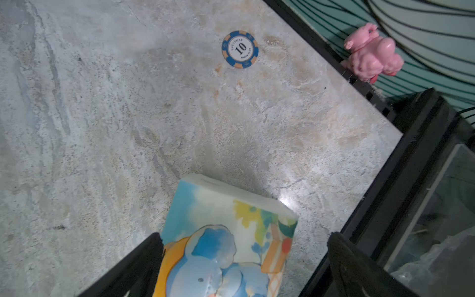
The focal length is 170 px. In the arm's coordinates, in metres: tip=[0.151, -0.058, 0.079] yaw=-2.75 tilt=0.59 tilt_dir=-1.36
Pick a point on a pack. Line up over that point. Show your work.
Pack: at (220, 206)
Where the gripper would land: (238, 225)
Error right in the picture ≈ -0.013 m
Error up in the picture ≈ 0.013 m
Picture right, in the arm's axes = (cos(yaw), sin(yaw)) = (cos(-2.75), sin(-2.75)) = (-0.924, -0.382)
Picture up, in the arm's axes = (-sin(yaw), cos(yaw)) = (0.382, -0.924)
Move = error right · picture right + error up · picture up = -0.013 · (-0.924, -0.382) + 0.013 · (0.382, -0.924) = (0.017, -0.007) m
Goal = tip + move = (0.151, -0.058) + (0.017, -0.007) = (0.168, -0.065) m
Length of the move = √(0.017² + (-0.007)²) = 0.018 m
Lined up before moving (within 0.02 m)? 0.018 < 0.02, so yes
